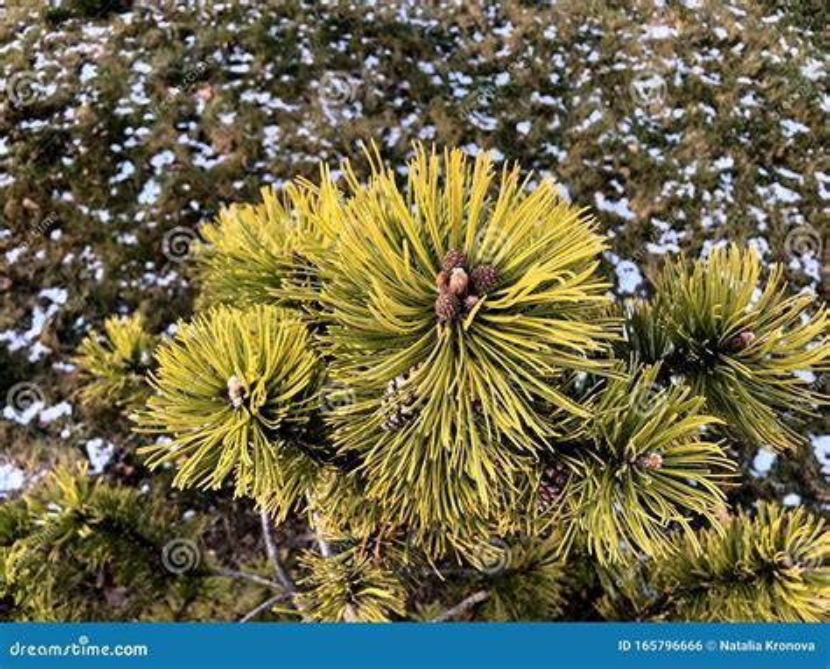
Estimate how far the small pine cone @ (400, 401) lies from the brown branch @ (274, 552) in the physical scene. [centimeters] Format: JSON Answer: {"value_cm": 27.0}
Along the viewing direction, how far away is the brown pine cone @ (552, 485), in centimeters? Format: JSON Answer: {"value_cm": 41.1}
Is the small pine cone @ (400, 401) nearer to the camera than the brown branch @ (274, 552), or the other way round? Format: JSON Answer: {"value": "small pine cone"}
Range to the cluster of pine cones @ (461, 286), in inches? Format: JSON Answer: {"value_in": 13.6}
